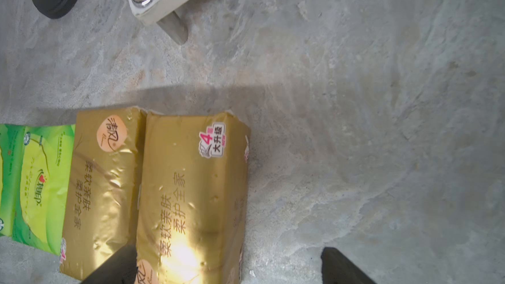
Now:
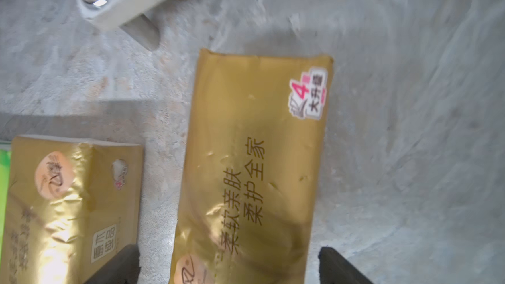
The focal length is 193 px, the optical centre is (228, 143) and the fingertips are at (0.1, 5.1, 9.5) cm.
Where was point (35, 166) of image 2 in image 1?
[96, 128]
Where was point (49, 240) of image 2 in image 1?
[107, 185]
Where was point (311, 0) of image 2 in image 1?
out of view
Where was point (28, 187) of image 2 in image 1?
[91, 144]
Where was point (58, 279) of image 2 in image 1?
[113, 219]
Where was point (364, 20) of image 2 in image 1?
out of view
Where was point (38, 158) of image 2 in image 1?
[98, 122]
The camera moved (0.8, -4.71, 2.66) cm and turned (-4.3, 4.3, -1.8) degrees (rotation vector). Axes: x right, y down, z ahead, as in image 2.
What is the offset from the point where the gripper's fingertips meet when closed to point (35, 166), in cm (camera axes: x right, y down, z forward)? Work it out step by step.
In image 1: (96, 128)
Lens distortion: small
Corrected for the turn = (96, 128) rotated by (4.3, -4.3, 1.8) degrees = (73, 107)
Parallax in y = 107 − 166 = -59 px
Pixels from centre = 107 − 143 = -36 px
Depth = (focal length × move down − pixels from centre × move ahead) / parallax = (193 × (-4.71) − (-36) × 2.66) / (-59) = (-909.03 − (-95.76)) / (-59) = -813.27 / (-59) = 13.8 cm
Right of the camera ≈ -13.9 cm
Down from the camera ≈ 1.5 cm
From the fingertips = (right, down, depth) − fingertips = (-13.9, 1.5, 13.8) − (0.1, 5.1, 9.5) = (-14.0, -3.6, 4.3) cm
If I closed now, would that point be between the fingertips? no
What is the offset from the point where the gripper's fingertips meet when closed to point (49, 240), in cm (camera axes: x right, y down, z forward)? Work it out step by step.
In image 1: (107, 185)
Lens distortion: small
Corrected for the turn = (107, 185) rotated by (4.3, -4.3, 1.8) degrees = (86, 168)
Parallax in y = 168 − 240 = -72 px
Pixels from centre = 168 − 143 = 25 px
Depth = (focal length × move down − pixels from centre × move ahead) / parallax = (193 × (-4.71) − 25 × 2.66) / (-72) = (-909.03 − 66.5) / (-72) = -975.53 / (-72) = 13.5 cm
Right of the camera ≈ -12.6 cm
Down from the camera ≈ 6.4 cm
From the fingertips = (right, down, depth) − fingertips = (-12.6, 6.4, 13.5) − (0.1, 5.1, 9.5) = (-12.7, 1.3, 4.0) cm
If I closed now, would that point be between the fingertips? no
